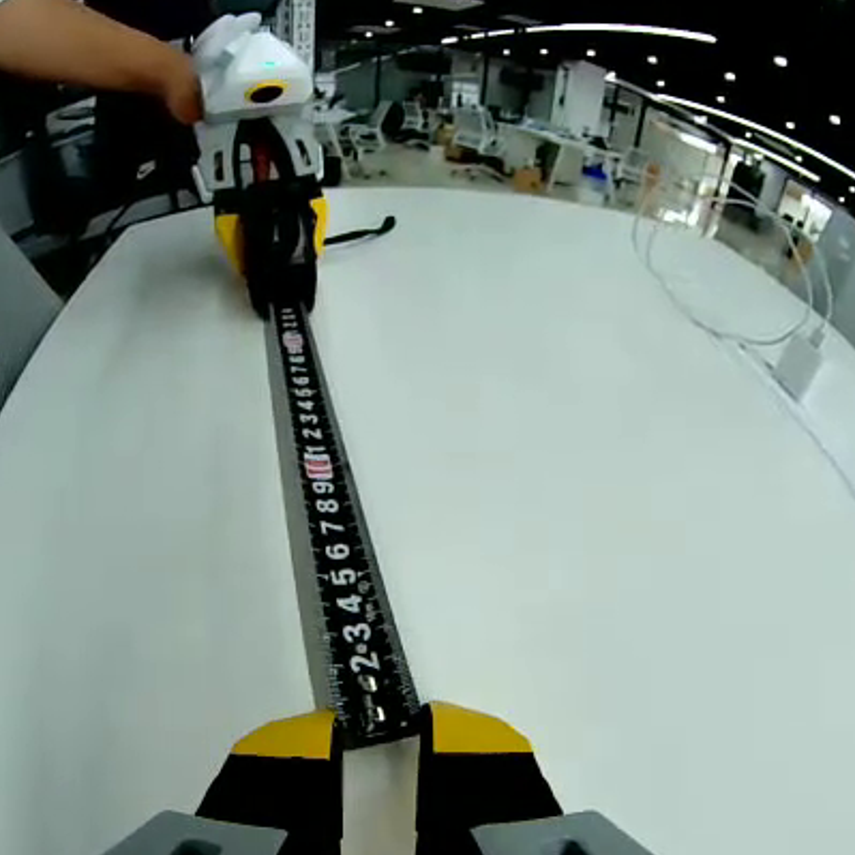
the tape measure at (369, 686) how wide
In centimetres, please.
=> 2.7
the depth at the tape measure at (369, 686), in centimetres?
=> 11.5
